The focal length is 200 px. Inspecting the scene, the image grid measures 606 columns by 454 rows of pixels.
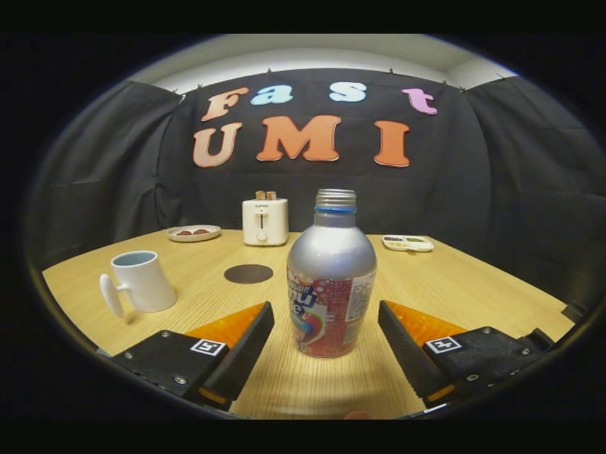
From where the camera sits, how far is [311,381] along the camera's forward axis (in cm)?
13.2

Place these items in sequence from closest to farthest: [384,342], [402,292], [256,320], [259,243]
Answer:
[256,320], [384,342], [402,292], [259,243]

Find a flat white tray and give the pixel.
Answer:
(407,243)

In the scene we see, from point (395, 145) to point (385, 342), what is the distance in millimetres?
889

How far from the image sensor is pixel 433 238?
2.650ft

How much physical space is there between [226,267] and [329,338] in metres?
0.346

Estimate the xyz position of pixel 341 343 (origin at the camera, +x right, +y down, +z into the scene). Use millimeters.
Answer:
(34, 124, 157)

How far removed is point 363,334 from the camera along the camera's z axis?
0.205 meters

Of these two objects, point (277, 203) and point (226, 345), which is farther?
point (277, 203)

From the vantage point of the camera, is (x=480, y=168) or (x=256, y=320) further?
(x=480, y=168)

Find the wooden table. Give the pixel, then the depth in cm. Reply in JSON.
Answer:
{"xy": [465, 290], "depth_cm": 28.2}

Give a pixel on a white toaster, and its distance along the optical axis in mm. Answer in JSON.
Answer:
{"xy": [265, 221], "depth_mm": 638}

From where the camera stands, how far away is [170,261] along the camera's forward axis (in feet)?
1.452

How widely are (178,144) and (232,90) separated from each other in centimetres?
48.9

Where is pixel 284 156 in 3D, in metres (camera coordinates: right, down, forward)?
(-0.090, -0.374, 0.881)

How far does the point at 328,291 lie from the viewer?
0.138 m

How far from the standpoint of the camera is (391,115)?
752 mm

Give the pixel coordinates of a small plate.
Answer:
(194, 232)

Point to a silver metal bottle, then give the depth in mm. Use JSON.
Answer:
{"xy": [331, 277], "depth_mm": 135}

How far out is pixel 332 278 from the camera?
135 mm

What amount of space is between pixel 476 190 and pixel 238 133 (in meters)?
1.238

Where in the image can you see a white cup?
[141, 280]

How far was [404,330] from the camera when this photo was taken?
9.3 cm
